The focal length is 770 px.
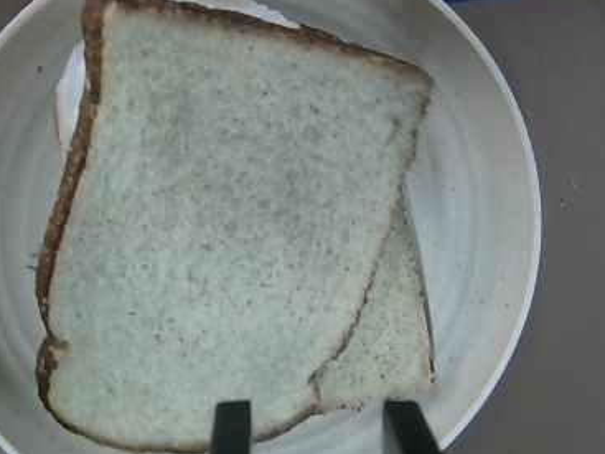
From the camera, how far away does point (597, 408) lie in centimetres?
31.7

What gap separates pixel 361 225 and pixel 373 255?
0.038ft

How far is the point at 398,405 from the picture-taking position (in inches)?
6.27

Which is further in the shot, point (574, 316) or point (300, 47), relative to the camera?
point (574, 316)

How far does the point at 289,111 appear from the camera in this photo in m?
0.214

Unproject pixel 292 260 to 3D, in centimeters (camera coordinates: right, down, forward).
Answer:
(-0.3, 1.0, 23.5)

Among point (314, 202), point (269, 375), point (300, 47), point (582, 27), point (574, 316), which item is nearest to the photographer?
point (300, 47)

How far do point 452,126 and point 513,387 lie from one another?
0.109 m

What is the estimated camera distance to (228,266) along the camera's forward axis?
0.753 feet

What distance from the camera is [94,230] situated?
0.212 metres

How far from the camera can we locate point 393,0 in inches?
9.53

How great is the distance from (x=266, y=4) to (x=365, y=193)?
0.069 meters

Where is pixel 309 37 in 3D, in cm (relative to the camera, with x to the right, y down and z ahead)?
(0.2, -5.2, 20.8)

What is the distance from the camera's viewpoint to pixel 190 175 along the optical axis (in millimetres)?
213

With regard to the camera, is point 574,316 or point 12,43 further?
point 574,316

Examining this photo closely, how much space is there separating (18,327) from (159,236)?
2.57 inches

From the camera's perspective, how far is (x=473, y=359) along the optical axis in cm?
27.7

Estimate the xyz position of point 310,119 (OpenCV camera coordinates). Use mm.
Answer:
(2, -31, 217)

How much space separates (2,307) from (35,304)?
11 mm

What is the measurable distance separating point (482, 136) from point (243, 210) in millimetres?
92

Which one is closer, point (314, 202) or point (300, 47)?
point (300, 47)

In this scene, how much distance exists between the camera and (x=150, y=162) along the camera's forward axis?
0.685 ft

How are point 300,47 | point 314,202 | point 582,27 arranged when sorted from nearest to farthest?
point 300,47
point 314,202
point 582,27
